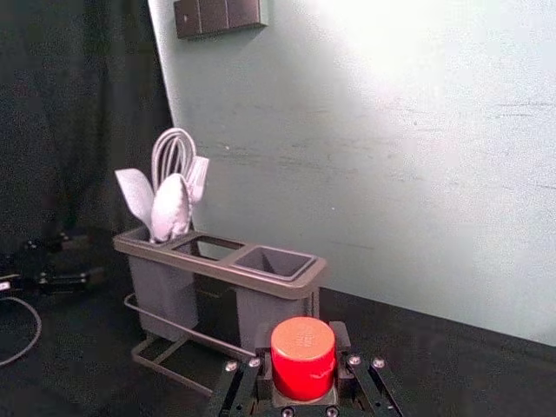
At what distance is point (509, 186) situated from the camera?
659 millimetres

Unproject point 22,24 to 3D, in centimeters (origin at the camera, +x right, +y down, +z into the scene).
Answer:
(-55.1, -39.9, 73.4)

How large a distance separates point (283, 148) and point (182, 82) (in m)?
0.374

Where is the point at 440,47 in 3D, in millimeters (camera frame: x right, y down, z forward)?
(313, -311, 650)

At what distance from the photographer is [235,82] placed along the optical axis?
0.900 m

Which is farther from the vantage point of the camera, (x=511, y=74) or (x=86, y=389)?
(x=511, y=74)

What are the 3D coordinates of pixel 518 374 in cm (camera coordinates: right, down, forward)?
(27.1, 18.6, 38.1)

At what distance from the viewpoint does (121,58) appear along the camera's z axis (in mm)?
901

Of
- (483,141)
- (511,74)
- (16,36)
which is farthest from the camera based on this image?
(16,36)

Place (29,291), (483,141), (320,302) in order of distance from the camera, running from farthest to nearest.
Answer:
(483,141)
(320,302)
(29,291)

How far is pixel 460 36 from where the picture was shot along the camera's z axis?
0.628 meters

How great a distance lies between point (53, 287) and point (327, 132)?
2.051 feet

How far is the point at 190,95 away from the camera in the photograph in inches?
38.98

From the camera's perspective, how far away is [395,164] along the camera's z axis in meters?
0.757

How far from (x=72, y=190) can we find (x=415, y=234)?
863 millimetres

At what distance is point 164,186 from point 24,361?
0.310 metres

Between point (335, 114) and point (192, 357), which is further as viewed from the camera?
point (335, 114)

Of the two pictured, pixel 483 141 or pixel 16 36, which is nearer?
pixel 483 141

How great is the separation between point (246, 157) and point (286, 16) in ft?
1.192

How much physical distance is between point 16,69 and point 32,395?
27.39 inches

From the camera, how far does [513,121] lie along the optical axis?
2.048 ft

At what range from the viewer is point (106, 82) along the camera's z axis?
0.897 meters

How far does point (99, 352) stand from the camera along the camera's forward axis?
0.434m
